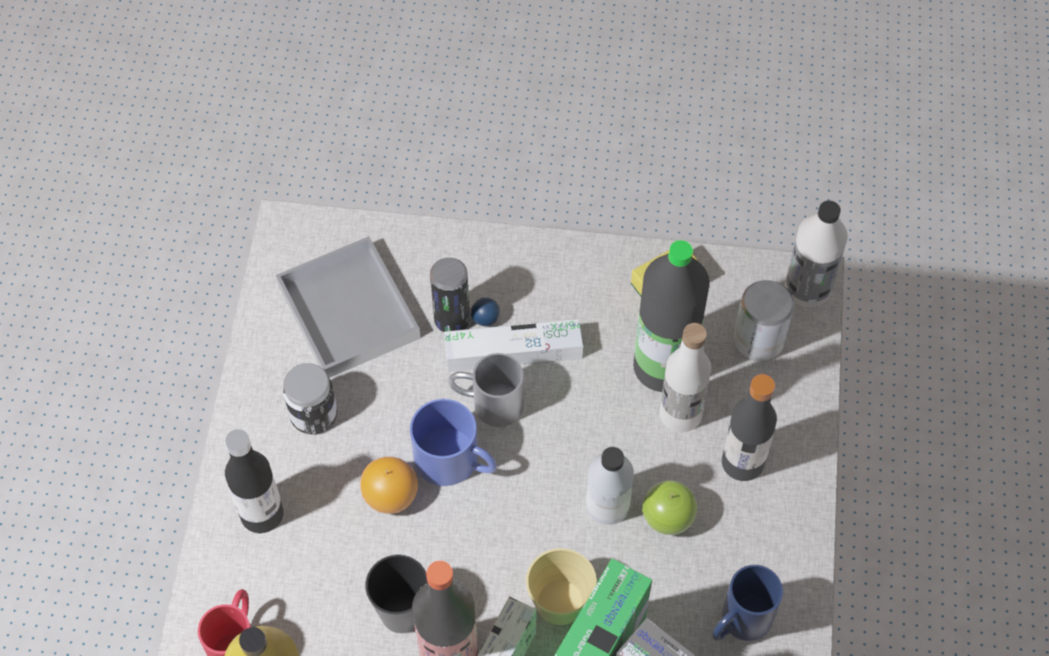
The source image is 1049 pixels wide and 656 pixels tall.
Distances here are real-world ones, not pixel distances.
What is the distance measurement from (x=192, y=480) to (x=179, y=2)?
120.9cm

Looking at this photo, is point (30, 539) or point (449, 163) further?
point (449, 163)

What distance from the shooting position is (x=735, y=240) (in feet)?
11.895

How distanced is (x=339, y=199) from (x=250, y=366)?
1260mm

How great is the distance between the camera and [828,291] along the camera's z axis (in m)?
2.488

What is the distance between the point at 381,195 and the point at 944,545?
1371 millimetres

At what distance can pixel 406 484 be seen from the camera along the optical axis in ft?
7.554

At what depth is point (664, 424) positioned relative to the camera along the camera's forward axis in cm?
241.5

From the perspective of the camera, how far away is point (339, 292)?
8.263 feet

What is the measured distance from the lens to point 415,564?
220.6 cm

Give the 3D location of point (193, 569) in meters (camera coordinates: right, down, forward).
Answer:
(-0.445, 0.325, 2.309)

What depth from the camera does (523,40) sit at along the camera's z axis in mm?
3889

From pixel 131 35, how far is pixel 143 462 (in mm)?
1073

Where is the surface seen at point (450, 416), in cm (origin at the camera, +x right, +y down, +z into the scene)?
(-10.2, 12.2, 237.3)

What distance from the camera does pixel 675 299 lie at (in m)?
2.229

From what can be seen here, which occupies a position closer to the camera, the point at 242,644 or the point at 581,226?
the point at 242,644
